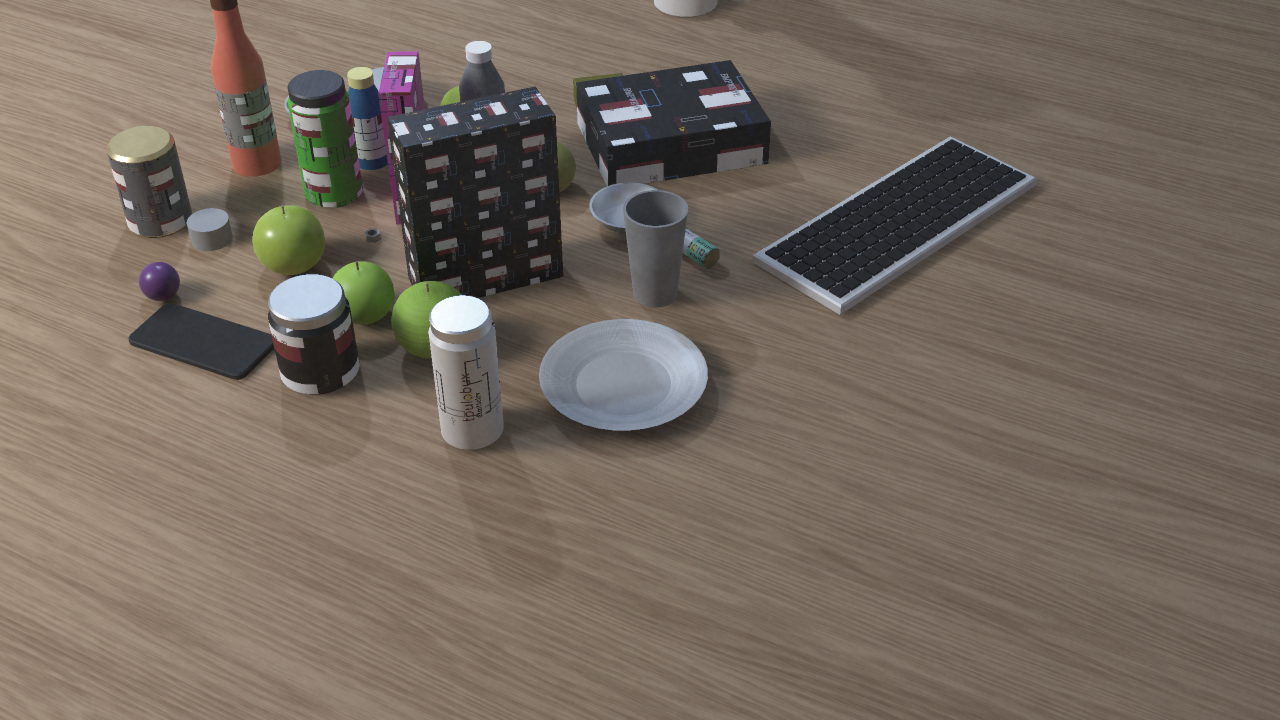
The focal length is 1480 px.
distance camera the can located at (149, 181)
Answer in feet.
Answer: The camera is 5.4 feet from the can located at (149, 181).
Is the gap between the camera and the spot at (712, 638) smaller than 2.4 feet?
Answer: no
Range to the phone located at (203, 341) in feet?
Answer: I'd estimate 5.1 feet.
